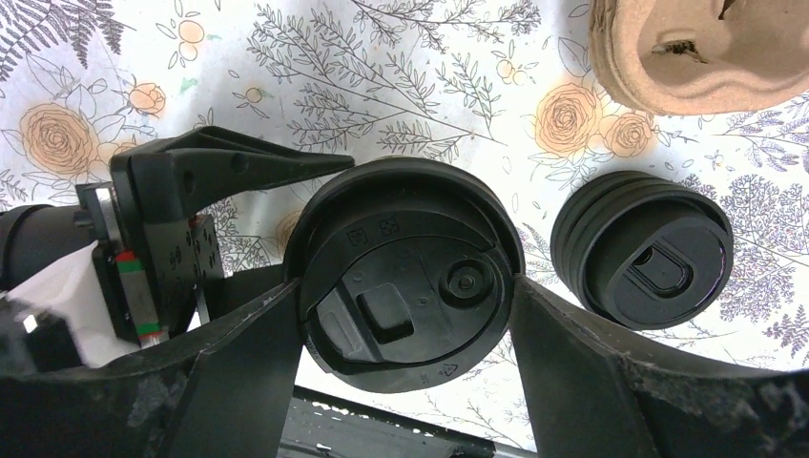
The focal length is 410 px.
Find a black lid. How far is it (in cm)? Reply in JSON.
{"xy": [410, 229], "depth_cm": 12.6}
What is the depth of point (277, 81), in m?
0.226
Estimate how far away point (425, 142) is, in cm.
24.2
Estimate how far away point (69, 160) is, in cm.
23.3
